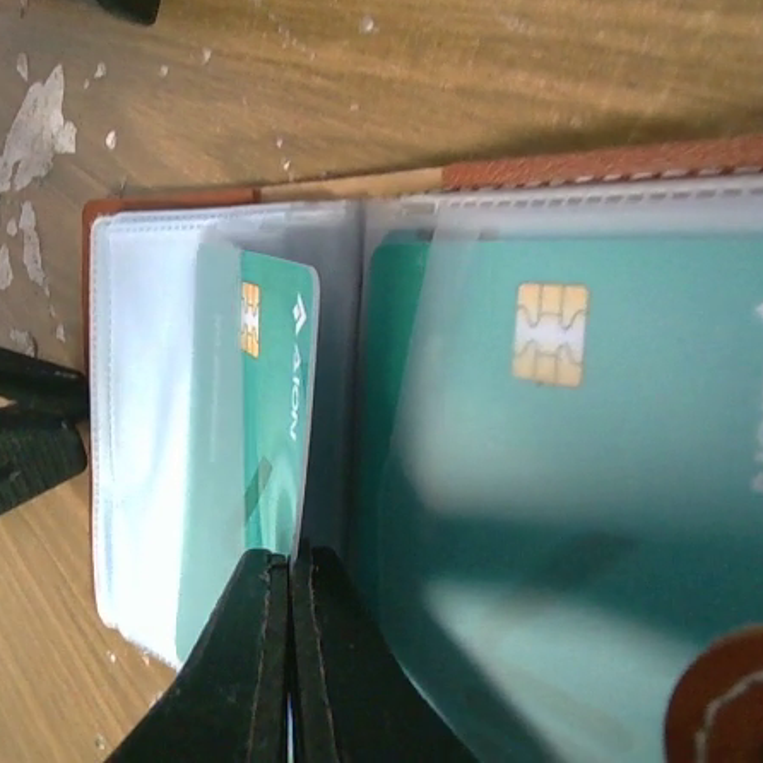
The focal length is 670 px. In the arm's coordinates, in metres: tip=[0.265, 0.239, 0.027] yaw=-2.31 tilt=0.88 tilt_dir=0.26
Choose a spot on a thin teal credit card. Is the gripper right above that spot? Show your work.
Thin teal credit card: pixel (279, 291)
Going straight down, the gripper lands at: (374, 554)
Gap right in the image ≈ 0.001 m
Gap up in the image ≈ 0.042 m
Image right, in the arm's axes = (cos(yaw), sin(yaw)) = (cos(-2.31), sin(-2.31)) = (-0.674, -0.739)
Image up, in the arm's axes = (-sin(yaw), cos(yaw)) = (0.739, -0.674)
Move = gap right · image right + gap up · image up = 0.001 · (-0.674, -0.739) + 0.042 · (0.739, -0.674) = (0.030, -0.029) m
Goal = tip + move = (0.265, 0.239) + (0.030, -0.029) = (0.295, 0.210) m
Length of the move = √(0.030² + (-0.029)²) = 0.042 m
Lined up (within 0.02 m)? 0.042 ≥ 0.02, so no
